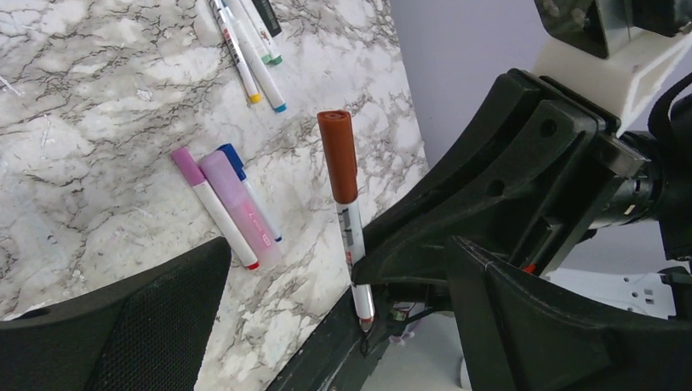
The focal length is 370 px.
[request] Which is the closer of the two, the point at (x=580, y=146) or the point at (x=118, y=41)? Format: JSON
[reply] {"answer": "point at (x=580, y=146)"}
[request] Depth of the point at (x=551, y=368) from the viewer? Report lengths in centimetres. Format: JSON
[reply] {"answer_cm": 7.1}
[request] Need depth of the point at (x=185, y=153) from the camera. Report lengths in centimetres. Format: JSON
[reply] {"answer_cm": 28.4}
[request] How far away does the point at (x=288, y=167) sit from the point where this was shot? Report lengths in centimetres. Format: JSON
[reply] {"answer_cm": 39.2}
[request] i need the depth for the point at (x=354, y=240)
Report lengths in centimetres. Format: JSON
[reply] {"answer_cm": 17.3}
[request] So how far away from us is the point at (x=640, y=15) in this picture? Report lengths in centimetres. Format: JSON
[reply] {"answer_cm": 13.5}
[request] What distance is there between the point at (x=118, y=41) and the point at (x=580, y=146)? Report lengths in centimetres. Format: JSON
[reply] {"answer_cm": 29.0}
